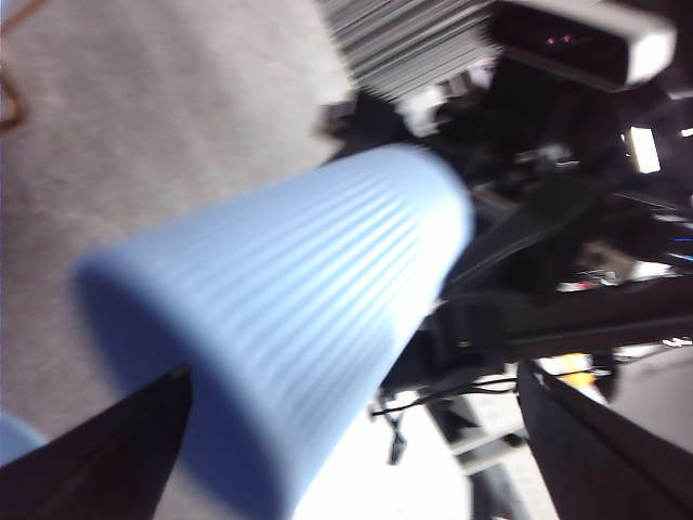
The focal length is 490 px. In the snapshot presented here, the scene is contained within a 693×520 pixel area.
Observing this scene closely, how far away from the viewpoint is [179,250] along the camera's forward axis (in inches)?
4.26

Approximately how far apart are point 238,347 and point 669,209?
0.229 m

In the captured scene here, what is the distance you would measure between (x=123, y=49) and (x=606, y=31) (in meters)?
0.320

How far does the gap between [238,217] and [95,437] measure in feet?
0.192

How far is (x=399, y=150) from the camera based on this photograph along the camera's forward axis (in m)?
0.195

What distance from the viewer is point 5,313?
225mm

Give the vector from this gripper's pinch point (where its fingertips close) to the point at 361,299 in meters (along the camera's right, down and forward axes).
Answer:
(0.001, -0.019, 0.010)

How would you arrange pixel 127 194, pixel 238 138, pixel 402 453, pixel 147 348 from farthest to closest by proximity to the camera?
pixel 402 453, pixel 238 138, pixel 127 194, pixel 147 348

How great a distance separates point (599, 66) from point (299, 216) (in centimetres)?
13.1

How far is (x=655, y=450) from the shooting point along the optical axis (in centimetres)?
8.0

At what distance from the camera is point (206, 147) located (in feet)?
1.333

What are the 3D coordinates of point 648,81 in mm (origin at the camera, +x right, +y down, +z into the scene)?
(125, -76, 210)

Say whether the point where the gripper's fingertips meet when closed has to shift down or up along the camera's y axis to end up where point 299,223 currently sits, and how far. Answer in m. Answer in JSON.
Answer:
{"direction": "up", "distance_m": 0.039}

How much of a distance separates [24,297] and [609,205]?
289 millimetres

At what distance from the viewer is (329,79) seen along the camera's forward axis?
0.748 m

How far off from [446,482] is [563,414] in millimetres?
626

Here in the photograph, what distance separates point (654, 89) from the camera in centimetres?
21.6

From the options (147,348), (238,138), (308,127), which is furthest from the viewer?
(308,127)

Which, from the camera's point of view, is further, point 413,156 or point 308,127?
point 308,127

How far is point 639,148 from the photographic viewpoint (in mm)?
228

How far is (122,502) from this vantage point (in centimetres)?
9.3

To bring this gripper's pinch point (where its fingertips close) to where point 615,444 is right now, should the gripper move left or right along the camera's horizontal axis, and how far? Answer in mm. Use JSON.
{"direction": "right", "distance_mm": 42}

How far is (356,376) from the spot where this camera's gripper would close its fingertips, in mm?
3

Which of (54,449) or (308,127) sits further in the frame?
(308,127)

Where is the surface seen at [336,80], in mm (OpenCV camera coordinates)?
(-29, -283, 775)

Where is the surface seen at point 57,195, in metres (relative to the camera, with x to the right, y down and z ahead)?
(-0.161, -0.035, 0.269)

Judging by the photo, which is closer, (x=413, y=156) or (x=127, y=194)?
(x=413, y=156)
